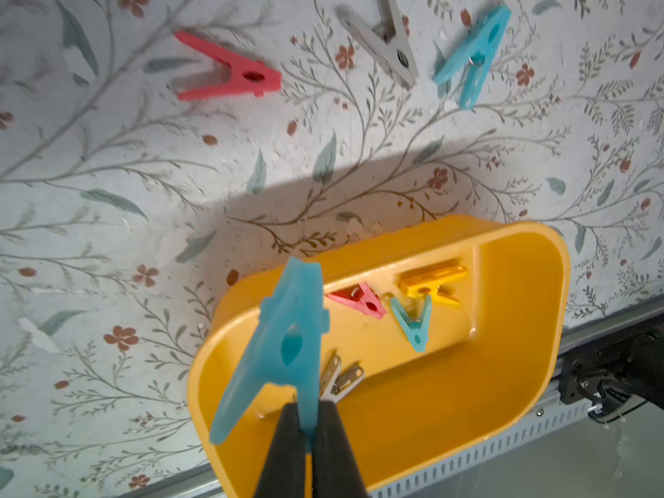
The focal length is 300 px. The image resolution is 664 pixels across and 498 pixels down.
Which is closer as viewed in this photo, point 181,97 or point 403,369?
point 181,97

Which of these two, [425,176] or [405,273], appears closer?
[425,176]

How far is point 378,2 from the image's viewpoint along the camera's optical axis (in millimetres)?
170

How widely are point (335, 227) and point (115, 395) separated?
0.622 ft

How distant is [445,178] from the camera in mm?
224

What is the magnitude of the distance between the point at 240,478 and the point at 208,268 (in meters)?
0.124

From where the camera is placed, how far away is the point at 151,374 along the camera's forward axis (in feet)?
0.680

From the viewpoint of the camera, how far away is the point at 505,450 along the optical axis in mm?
379

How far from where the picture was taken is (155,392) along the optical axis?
213 mm

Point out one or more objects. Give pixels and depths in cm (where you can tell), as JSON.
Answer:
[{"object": "yellow storage box", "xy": [419, 401], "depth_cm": 25.9}, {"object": "teal-blue clothespin", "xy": [279, 349]}]

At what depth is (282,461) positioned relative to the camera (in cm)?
6.6

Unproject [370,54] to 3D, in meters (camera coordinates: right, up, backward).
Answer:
(0.022, 0.107, -0.178)

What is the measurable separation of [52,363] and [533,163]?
0.367 meters

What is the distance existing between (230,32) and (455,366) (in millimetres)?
292

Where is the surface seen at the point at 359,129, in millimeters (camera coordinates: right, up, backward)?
(17, 71, -192)

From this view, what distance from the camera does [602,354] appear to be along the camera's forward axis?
1.165 ft

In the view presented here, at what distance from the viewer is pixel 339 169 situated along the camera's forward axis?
0.648ft

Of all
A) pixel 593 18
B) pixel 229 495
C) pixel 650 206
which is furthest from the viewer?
pixel 650 206
